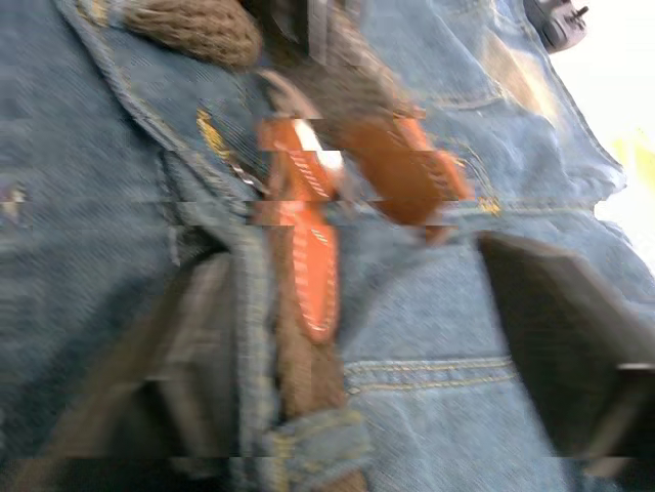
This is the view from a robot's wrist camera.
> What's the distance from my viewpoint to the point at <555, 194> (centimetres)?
Approx. 24.3 centimetres
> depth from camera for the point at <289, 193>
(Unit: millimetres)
Approx. 117 millimetres
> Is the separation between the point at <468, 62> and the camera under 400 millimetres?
Yes
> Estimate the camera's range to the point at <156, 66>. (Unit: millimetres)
Approx. 134 millimetres
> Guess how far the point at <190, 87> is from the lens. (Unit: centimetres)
Approx. 13.7 centimetres
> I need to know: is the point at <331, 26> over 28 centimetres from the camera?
No
